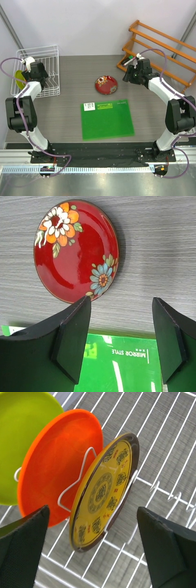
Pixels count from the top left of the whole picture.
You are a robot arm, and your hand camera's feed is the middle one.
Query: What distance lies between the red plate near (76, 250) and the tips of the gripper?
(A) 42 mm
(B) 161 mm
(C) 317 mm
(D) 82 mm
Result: B
